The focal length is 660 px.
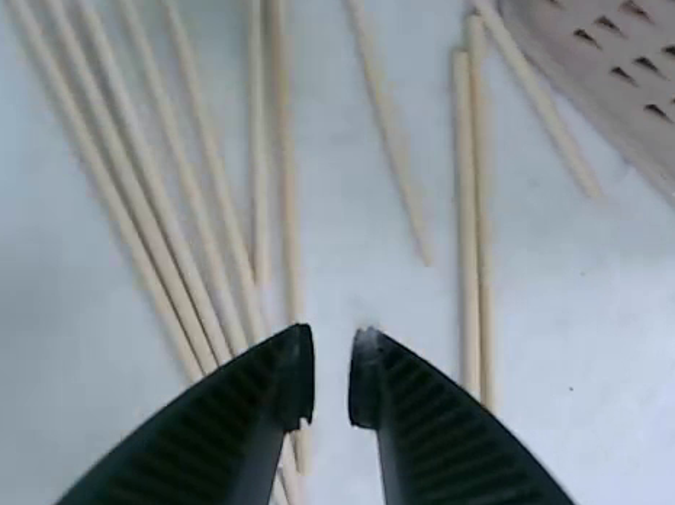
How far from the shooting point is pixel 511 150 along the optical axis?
0.238m

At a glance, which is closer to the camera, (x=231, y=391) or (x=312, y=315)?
(x=231, y=391)

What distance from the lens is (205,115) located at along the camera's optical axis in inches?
9.09

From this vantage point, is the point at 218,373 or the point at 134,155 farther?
the point at 134,155

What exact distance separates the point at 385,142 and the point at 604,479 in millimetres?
152

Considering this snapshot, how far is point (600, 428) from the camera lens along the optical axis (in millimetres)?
249

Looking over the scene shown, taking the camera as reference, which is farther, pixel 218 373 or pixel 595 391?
pixel 595 391

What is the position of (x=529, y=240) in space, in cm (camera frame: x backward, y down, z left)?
(-24.2, -0.4, -7.0)

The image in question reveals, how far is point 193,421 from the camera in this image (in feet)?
0.347

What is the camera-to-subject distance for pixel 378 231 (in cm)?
23.9

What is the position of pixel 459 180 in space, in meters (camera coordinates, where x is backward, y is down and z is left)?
(-0.238, -0.026, -0.044)

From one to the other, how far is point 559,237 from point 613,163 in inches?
1.29

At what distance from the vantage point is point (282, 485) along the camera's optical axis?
24.7cm

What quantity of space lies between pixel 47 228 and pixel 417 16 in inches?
5.90

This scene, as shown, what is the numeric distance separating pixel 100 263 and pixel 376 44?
12.4cm

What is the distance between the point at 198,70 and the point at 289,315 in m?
0.093

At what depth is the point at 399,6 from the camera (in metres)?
0.233

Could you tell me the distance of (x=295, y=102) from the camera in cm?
23.4

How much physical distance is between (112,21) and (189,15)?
0.026 m

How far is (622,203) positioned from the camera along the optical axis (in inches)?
9.53

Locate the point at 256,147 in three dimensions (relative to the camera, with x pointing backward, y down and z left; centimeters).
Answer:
(-23.3, -3.7, 2.9)
